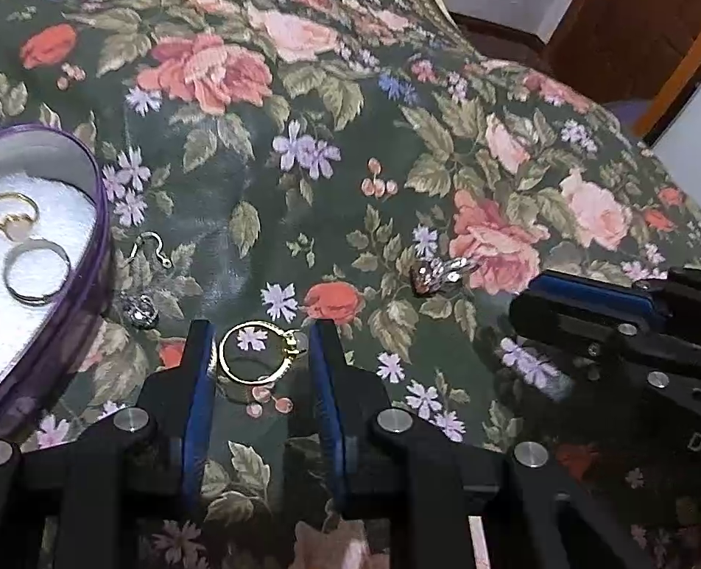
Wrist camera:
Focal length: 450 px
1. What distance separates pixel (44, 357) from the camera? Round it.
Around 9 cm
2. Guess how far pixel (457, 136) is from the lens. Round it.
Around 22 cm
3. Where along the depth axis is pixel (559, 411), counting from the camera? Round it.
Around 18 cm
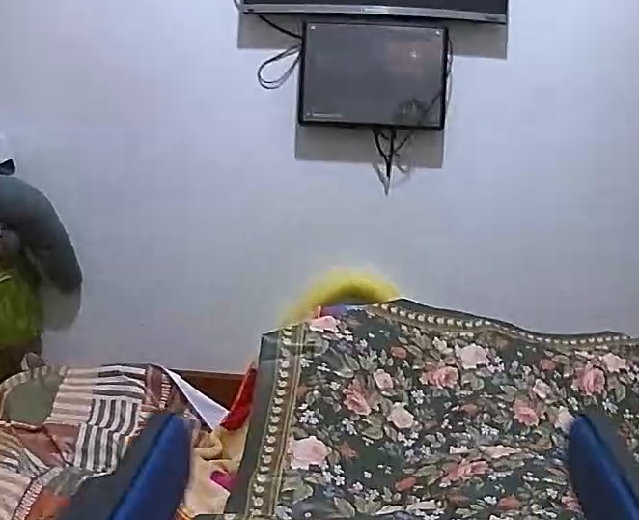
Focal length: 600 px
4. What distance separates pixel (166, 143) from the camera? Round it.
Around 167 cm
5. Guess how far pixel (524, 256) is from the lens. Round it.
Around 166 cm
6. Where along the depth axis is pixel (402, 323), counting from the camera? Round it.
Around 100 cm
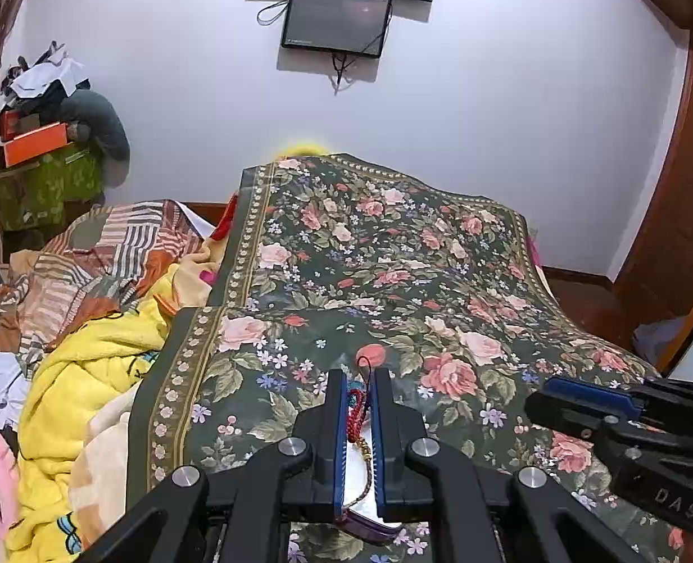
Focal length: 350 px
7. What distance separates pixel (407, 289) from the camera? Round it.
Around 48 cm
8. Guess how far pixel (557, 27) is from the lens. Round it.
Around 108 cm
9. Where along the depth axis is pixel (257, 81), counting from the camera? Round it.
Around 122 cm
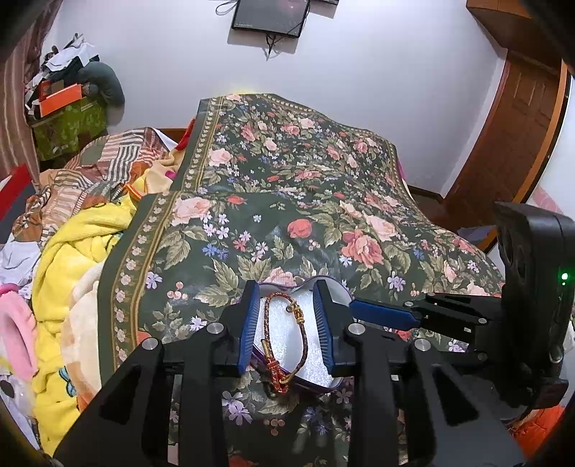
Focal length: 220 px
10. What distance separates pixel (463, 220) from the camera? Round it.
Around 161 cm
11. Guess how far pixel (352, 109) is from the lens. Round it.
Around 133 cm
12. Where along the depth axis is pixel (223, 86), counting from the camera? Round it.
Around 111 cm
